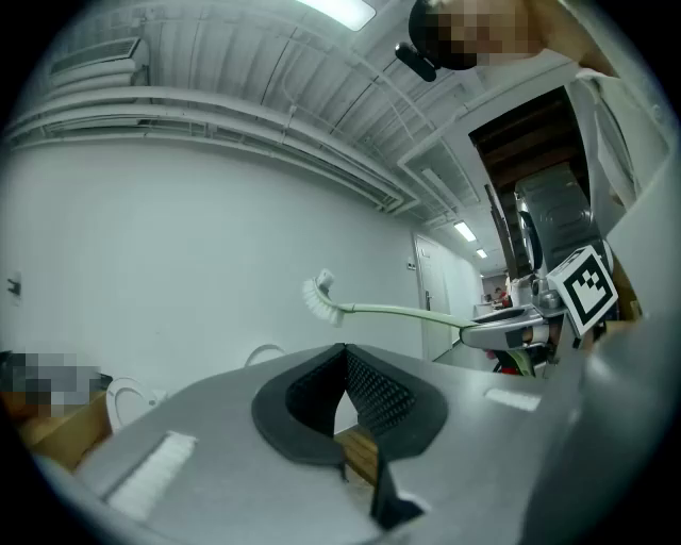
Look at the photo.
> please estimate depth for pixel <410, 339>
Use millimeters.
1911
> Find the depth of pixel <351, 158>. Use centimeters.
134.8
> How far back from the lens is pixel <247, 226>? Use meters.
1.073
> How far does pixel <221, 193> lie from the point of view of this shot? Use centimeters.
99.4
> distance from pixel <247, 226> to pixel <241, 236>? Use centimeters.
9.9
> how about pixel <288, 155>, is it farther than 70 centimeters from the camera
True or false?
True.
